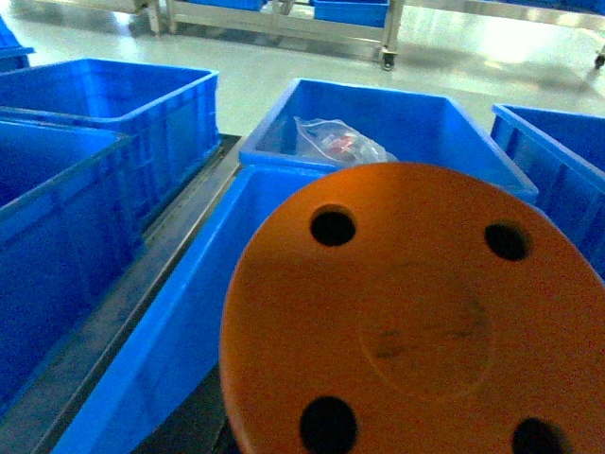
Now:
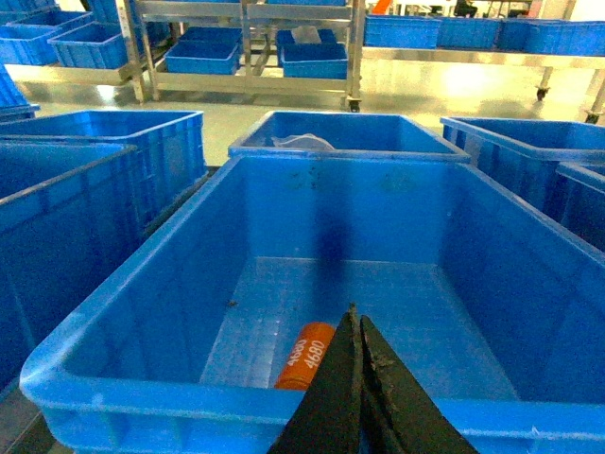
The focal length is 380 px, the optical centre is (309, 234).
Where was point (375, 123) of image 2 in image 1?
[416, 104]
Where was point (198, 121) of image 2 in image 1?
[212, 84]
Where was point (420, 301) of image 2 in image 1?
hidden
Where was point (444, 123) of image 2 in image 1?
[497, 113]
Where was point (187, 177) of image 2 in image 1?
[195, 150]
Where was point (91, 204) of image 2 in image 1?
[65, 223]
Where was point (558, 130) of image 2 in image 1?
out of view
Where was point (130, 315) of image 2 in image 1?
out of view
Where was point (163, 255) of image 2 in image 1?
[122, 404]
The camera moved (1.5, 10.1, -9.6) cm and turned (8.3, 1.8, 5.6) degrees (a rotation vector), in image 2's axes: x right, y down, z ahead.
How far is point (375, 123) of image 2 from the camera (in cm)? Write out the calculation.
In image 1: (416, 104)
Lens distortion: small
With the camera's turn undone = (416, 104) rotated by (-8.3, -1.8, -5.6) degrees = (389, 155)
Shift in y = 155 - 123 = 32 px
Pixels from centre = 155 - 234 = -79 px
Depth = (focal length · move down - pixels from centre · move ahead) / shift = (380 · 10.1 - (-79) · (-9.6)) / 32 = (3838 - 758.4) / 32 = 3079.6 / 32 = 96.2 cm
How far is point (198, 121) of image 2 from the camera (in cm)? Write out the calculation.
In image 1: (212, 84)
Lens distortion: small
With the camera's turn undone = (212, 84) rotated by (-8.3, -1.8, -5.6) degrees = (193, 154)
Shift in y = 154 - 121 = 33 px
Pixels from centre = 154 - 234 = -80 px
Depth = (focal length · move down - pixels from centre · move ahead) / shift = (380 · 10.1 - (-80) · (-9.6)) / 33 = (3838 - 768) / 33 = 3070 / 33 = 93.0 cm
